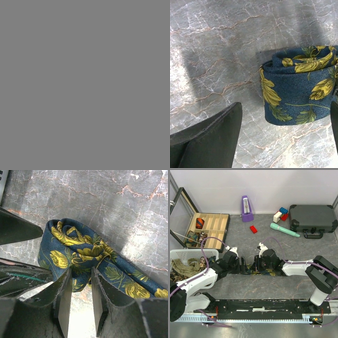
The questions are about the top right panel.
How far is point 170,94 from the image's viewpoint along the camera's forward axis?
0.557 feet

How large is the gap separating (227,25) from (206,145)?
112mm

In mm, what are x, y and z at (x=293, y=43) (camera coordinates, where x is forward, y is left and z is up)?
(180, -41, 42)

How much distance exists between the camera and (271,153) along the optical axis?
20.5 centimetres

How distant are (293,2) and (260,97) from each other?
4.02 inches

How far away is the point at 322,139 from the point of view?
0.216m

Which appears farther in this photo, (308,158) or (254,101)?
(308,158)

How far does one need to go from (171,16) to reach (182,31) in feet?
0.043

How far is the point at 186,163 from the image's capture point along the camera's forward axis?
7.3cm

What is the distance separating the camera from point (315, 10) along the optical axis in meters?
0.177

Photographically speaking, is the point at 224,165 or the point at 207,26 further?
the point at 207,26

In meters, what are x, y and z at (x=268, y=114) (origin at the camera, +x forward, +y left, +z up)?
(0.160, -0.013, -0.027)

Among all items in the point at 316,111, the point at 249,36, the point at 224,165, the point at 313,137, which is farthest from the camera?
the point at 313,137

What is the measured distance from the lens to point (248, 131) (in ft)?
0.632

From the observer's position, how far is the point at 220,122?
105 millimetres

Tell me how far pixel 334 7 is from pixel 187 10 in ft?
0.473

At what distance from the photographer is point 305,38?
0.595 ft

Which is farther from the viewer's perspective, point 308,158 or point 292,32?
point 308,158

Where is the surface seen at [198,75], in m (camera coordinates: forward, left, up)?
(0.170, 0.049, 0.008)

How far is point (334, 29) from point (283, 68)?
0.097 metres

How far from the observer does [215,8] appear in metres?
0.160

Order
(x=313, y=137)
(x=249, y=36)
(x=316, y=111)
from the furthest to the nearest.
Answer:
(x=313, y=137) → (x=249, y=36) → (x=316, y=111)

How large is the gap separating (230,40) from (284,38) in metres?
0.053
